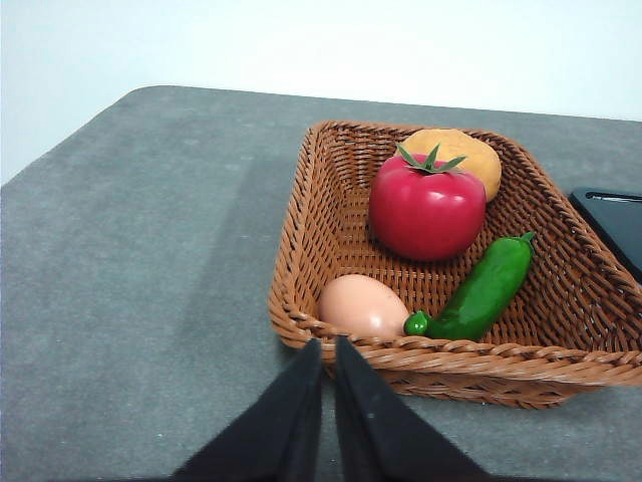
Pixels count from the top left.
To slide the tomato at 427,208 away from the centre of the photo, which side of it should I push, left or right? Left
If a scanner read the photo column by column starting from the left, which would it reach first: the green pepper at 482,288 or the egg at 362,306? The egg
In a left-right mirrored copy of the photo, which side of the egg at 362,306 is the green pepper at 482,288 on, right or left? Left
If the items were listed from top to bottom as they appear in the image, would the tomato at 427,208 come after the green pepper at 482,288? No
